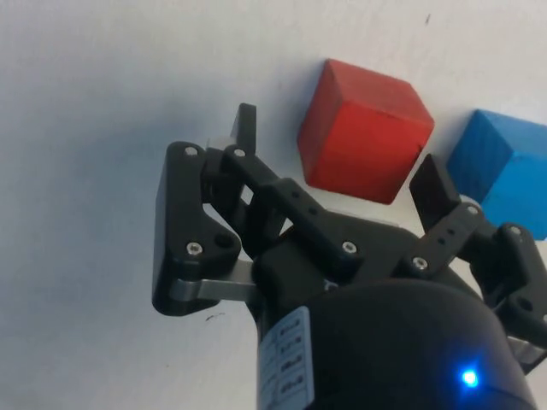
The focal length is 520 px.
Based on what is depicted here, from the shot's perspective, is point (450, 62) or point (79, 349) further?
point (79, 349)

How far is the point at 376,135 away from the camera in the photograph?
0.245 m

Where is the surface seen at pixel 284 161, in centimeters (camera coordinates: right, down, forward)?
(0.5, -3.2, 31.0)

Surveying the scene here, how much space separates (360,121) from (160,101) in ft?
0.367

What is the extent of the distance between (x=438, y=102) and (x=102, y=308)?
0.875 feet

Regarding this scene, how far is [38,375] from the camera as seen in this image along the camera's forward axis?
16.57 inches

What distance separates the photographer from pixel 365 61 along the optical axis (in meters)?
0.276

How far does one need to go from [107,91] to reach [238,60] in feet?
0.237

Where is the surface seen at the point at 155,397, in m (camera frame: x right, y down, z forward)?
(-0.103, 0.157, 0.448)

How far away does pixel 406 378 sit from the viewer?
0.100 meters

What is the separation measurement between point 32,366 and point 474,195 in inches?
13.83

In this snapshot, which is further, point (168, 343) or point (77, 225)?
point (168, 343)

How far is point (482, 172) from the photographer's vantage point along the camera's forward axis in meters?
0.280

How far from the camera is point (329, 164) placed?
0.835 feet

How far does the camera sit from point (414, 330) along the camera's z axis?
0.360 feet

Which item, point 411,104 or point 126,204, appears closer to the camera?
point 411,104

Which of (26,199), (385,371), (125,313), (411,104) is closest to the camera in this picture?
(385,371)

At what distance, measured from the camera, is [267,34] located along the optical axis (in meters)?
0.264

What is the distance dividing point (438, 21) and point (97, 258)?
0.829ft

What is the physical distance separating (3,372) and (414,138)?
0.367 metres

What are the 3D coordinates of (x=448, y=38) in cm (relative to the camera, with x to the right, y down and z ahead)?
(9.0, -9.1, 27.1)

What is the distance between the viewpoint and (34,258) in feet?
1.134

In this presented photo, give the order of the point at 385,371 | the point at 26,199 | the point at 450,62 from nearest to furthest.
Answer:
1. the point at 385,371
2. the point at 450,62
3. the point at 26,199
